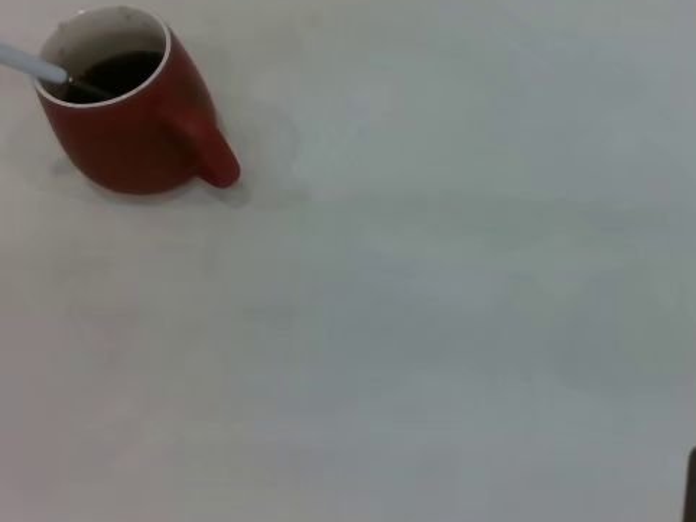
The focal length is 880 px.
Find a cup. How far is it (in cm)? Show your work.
Position in the image: (149, 139)
Opposite edges: (60, 142), (201, 78)
Apparent size = √((201 − 60)² + (142 − 78)²) = 155 px
Actual size ≈ 9.1 cm
Depth = focal length × actual size ÷ apparent size = 880 × 9.1 ÷ 155 = 51.7 cm
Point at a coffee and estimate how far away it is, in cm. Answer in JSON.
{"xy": [117, 74], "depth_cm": 56.2}
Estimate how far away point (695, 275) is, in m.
0.544
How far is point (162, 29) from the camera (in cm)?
52.7
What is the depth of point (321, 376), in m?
0.514
